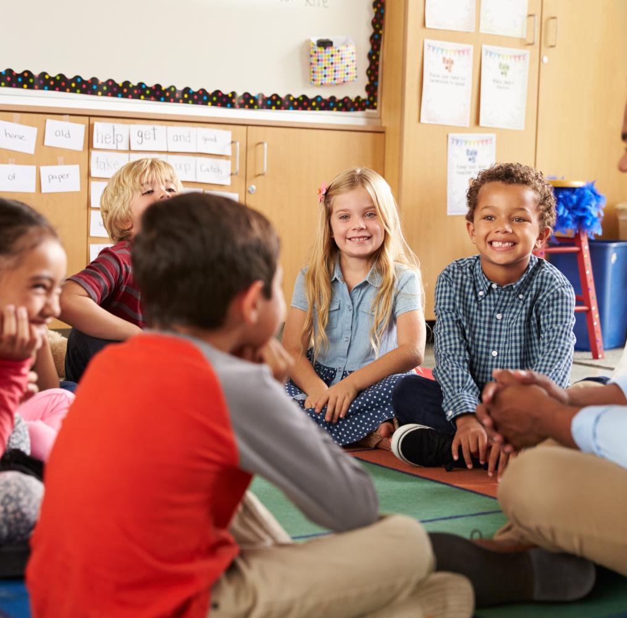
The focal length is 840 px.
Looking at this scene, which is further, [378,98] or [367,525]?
[378,98]

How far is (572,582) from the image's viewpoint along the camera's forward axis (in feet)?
3.65

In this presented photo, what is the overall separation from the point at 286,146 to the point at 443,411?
188 cm

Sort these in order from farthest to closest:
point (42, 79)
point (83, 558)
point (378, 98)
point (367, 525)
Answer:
point (378, 98) > point (42, 79) > point (367, 525) > point (83, 558)

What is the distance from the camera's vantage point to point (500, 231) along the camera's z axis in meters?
1.88

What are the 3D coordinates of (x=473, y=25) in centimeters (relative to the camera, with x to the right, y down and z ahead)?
(68, -121, 358)

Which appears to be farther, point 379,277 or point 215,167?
point 215,167

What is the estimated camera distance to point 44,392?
1.62 meters

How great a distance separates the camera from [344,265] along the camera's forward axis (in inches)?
88.0

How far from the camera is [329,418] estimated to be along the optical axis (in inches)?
79.0

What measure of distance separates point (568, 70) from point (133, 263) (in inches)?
134

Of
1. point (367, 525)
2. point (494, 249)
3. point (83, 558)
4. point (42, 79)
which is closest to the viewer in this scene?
point (83, 558)

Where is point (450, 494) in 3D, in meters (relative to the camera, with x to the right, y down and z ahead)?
(0.26, 0.36, 1.61)

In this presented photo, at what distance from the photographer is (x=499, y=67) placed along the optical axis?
3668mm

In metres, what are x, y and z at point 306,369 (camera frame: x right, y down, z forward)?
(-0.02, 0.15, 2.14)

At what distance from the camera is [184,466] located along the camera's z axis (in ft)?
2.67

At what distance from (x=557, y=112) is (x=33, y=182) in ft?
7.68

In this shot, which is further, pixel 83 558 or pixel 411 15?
pixel 411 15

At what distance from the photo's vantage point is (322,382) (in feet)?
6.93

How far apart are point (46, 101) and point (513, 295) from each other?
2003mm

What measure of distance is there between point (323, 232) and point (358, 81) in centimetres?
155

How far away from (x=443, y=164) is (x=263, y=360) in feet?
9.18

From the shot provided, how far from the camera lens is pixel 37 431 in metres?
1.42
